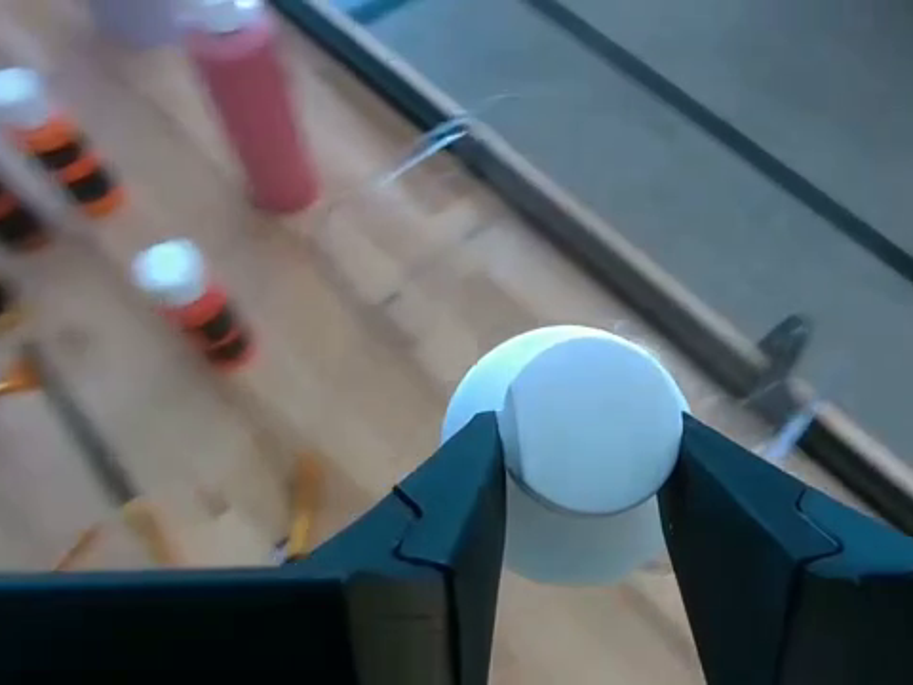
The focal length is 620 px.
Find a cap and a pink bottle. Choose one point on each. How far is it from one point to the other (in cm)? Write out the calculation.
Cap: pixel (168, 265), depth ≈ 30.7 cm
Pink bottle: pixel (231, 31), depth ≈ 32.5 cm
Gap in the image plane ≈ 12.8 cm
Depth gap = 32.5 - 30.7 = 1.8 cm
Straight-line distance = sqrt(gap in the image plane^2 + depth gap^2) = sqrt(12.8^2 + 1.8^2) = 12.9 cm
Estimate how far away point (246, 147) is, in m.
0.39
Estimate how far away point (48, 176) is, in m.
0.44
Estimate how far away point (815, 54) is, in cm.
191.8
